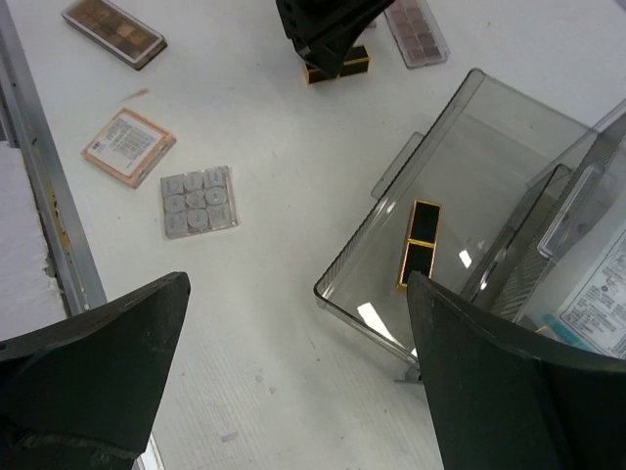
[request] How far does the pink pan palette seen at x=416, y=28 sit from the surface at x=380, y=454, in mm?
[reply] 468 mm
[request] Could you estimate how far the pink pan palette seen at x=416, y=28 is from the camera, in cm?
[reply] 46.5 cm
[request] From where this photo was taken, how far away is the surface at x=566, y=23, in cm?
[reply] 47.7 cm
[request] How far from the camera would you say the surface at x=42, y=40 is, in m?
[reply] 0.463 m
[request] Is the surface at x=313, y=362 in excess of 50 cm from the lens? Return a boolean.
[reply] false
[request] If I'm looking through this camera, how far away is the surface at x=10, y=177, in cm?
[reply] 40.2 cm
